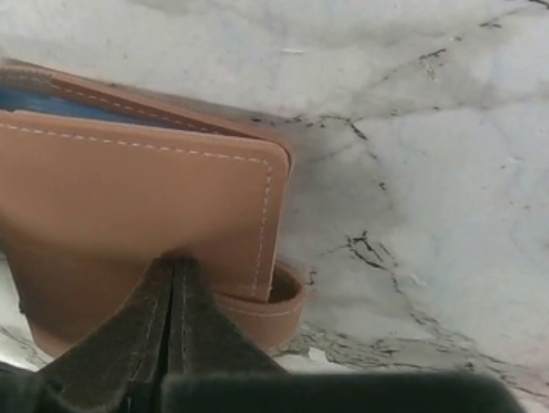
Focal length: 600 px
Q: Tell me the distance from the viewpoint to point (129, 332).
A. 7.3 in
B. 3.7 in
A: B
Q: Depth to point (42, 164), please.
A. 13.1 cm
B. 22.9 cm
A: A
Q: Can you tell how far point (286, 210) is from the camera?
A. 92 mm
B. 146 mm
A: B
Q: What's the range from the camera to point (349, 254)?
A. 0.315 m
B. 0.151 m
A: B
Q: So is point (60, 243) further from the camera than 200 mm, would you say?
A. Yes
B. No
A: B
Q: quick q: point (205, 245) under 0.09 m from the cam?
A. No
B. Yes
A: A
